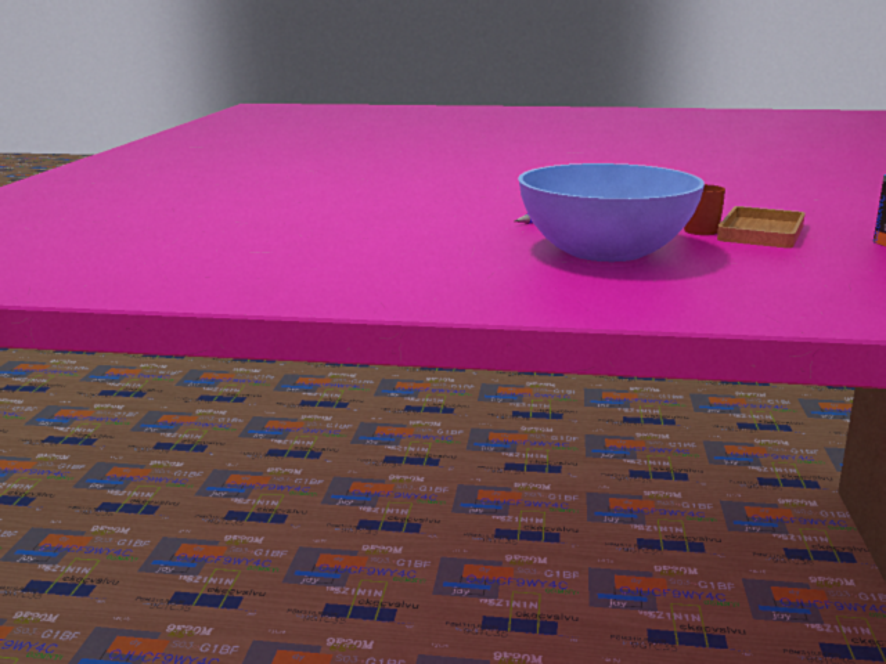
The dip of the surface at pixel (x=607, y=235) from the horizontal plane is 59 deg.
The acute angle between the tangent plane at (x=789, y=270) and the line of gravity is 90 deg.
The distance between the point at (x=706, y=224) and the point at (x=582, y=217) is 16.0 centimeters.
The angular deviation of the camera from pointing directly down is 70 deg.
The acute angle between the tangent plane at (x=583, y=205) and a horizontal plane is 81 deg.
